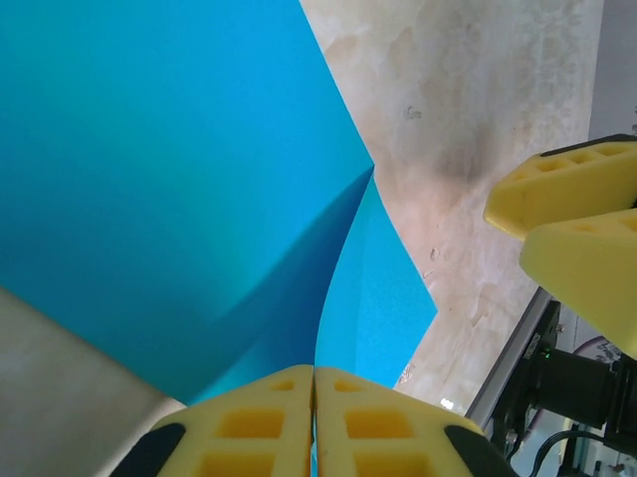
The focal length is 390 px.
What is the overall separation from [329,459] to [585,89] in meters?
0.513

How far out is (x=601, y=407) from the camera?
32.8cm

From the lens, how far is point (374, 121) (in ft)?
0.458

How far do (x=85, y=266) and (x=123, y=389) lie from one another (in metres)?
0.030

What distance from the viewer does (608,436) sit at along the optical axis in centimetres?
32.3

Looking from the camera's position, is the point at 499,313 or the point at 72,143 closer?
the point at 72,143

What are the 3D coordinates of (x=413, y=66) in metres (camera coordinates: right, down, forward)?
(0.040, -0.069, 0.153)

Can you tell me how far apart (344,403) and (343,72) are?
9.8cm

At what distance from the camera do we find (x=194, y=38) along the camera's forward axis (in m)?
0.084

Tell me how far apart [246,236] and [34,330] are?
49mm

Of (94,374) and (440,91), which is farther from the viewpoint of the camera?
(440,91)

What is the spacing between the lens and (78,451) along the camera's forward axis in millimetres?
80

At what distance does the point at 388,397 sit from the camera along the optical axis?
74 millimetres

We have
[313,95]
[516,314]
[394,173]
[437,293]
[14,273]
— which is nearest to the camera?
[14,273]

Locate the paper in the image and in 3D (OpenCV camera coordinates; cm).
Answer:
(149, 179), at (-3.4, -1.3, 8.1)

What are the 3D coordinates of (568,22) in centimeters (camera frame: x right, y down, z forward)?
(21.6, -18.5, 32.5)

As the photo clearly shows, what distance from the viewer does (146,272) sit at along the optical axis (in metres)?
0.084

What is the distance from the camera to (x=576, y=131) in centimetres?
42.5
